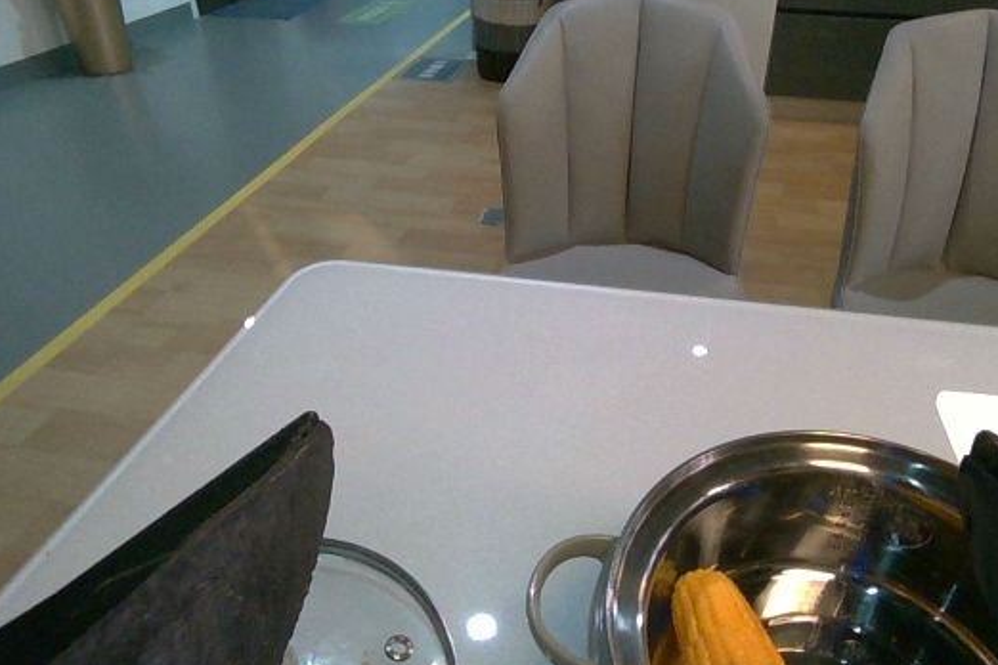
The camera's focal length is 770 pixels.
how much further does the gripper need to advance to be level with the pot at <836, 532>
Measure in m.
0.21m
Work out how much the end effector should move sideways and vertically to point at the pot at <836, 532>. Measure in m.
Right 0.13m, down 0.25m
